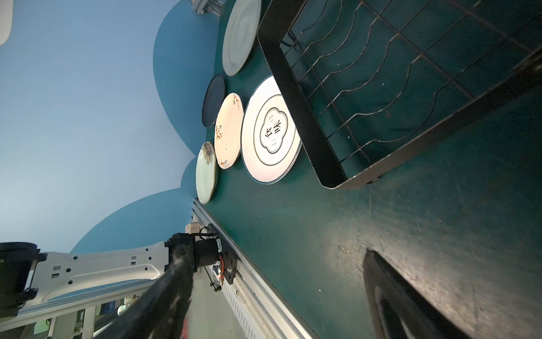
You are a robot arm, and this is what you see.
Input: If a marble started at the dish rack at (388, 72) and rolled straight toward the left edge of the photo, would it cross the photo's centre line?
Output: Yes
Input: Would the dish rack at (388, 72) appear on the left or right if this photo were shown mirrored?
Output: Left
